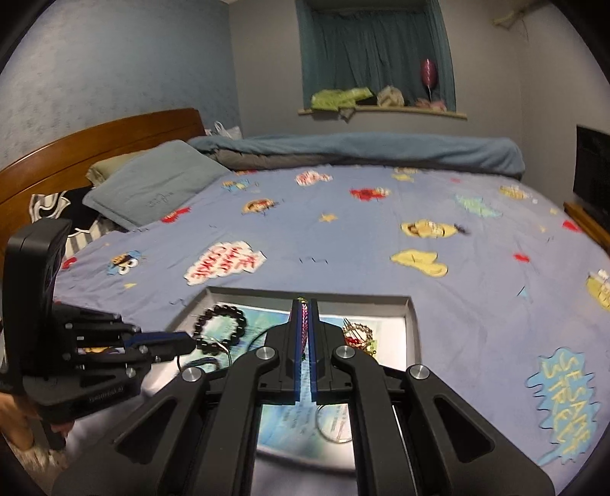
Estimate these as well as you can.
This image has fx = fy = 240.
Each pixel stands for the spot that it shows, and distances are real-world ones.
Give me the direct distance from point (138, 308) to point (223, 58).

247.7 centimeters

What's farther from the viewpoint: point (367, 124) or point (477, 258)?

point (367, 124)

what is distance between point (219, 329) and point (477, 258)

44.0 centimeters

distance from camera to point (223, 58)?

167.6 centimeters

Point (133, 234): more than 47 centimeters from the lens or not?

yep

